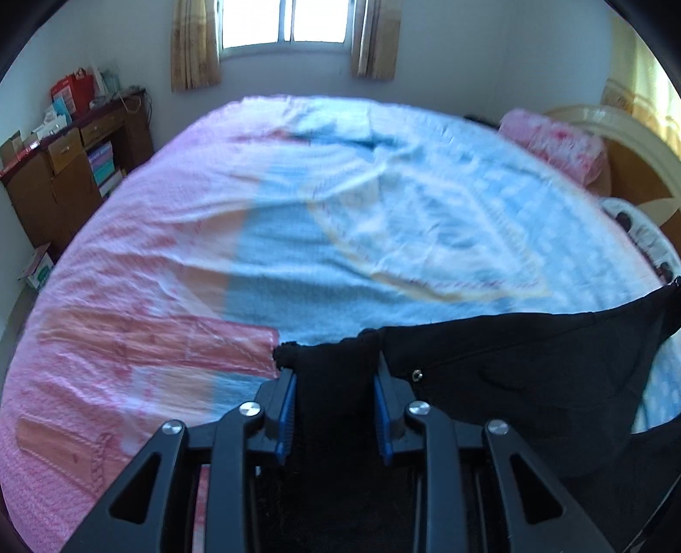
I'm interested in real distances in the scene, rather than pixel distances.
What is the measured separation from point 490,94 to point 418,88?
675 millimetres

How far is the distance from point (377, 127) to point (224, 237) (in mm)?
570

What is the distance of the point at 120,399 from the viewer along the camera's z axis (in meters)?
0.12

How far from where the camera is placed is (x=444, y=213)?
35.2 centimetres

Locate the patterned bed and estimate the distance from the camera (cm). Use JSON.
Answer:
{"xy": [343, 221], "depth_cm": 30.6}

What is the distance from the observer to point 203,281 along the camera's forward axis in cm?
21.1

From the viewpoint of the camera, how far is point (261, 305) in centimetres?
21.1

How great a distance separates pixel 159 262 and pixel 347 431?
0.22 m

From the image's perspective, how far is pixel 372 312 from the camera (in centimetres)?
22.6

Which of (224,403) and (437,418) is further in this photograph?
(224,403)

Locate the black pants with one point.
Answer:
(529, 363)

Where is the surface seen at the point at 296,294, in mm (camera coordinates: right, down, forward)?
(-38, 15, 225)

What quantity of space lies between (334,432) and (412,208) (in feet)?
1.04

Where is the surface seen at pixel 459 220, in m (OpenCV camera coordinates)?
(0.170, -0.082, 0.346)

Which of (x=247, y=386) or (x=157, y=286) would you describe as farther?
(x=157, y=286)

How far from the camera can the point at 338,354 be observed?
10.5 centimetres

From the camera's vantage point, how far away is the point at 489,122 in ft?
4.61

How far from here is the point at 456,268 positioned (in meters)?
0.28

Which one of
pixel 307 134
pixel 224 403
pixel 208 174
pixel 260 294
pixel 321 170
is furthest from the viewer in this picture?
pixel 307 134
